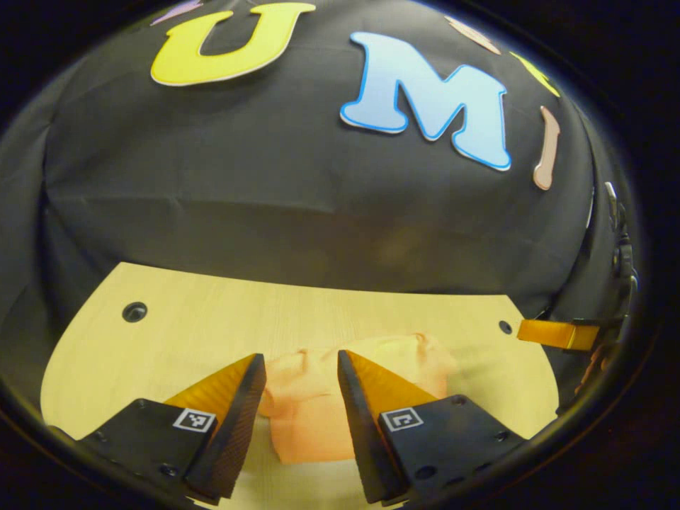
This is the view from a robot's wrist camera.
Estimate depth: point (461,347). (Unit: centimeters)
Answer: Looks like 43.2 centimeters.
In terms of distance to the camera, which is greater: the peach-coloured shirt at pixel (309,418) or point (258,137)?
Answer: It's point (258,137).
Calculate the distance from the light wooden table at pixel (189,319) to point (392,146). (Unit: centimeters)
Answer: Close to 54.2 centimeters.
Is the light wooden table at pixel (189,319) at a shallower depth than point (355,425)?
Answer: No
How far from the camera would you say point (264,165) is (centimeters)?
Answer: 37.5 centimeters from the camera.
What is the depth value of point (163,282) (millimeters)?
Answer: Point (163,282) sits about 396 millimeters away.
